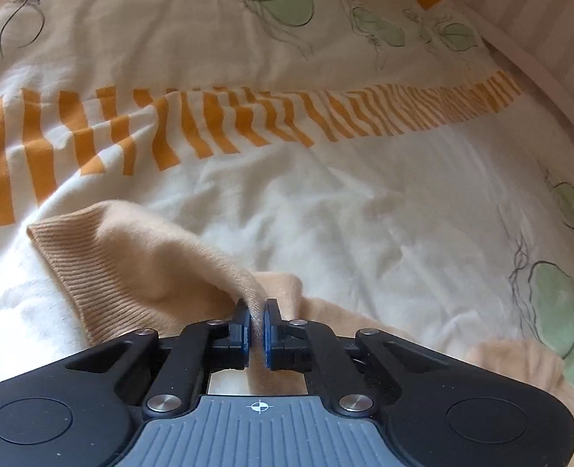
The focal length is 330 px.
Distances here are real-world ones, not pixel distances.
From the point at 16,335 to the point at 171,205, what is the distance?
11.9cm

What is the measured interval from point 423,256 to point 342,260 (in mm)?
90

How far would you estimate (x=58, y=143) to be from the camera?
0.152m

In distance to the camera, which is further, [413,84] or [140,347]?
[413,84]

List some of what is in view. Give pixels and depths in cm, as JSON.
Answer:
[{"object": "ribbed cuff", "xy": [66, 242], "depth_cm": 11.9}, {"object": "bed cover", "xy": [372, 221], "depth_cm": 25.6}]

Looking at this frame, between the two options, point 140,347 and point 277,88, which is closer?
point 140,347

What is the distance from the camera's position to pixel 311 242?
0.714 feet

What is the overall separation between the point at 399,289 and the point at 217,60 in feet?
0.849

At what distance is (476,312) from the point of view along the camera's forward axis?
249mm

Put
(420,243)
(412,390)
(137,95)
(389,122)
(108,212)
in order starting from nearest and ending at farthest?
(412,390) → (108,212) → (137,95) → (420,243) → (389,122)

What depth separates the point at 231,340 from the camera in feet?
0.318

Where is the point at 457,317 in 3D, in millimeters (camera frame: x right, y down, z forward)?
(143, 68, 237)

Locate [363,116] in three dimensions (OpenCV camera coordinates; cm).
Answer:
(9.4, -14.0, 36.5)

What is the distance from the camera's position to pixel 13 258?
0.352ft

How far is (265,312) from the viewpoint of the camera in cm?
12.3

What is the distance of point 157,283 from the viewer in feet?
0.441

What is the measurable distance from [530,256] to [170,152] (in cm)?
48.2

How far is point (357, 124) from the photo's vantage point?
350 millimetres
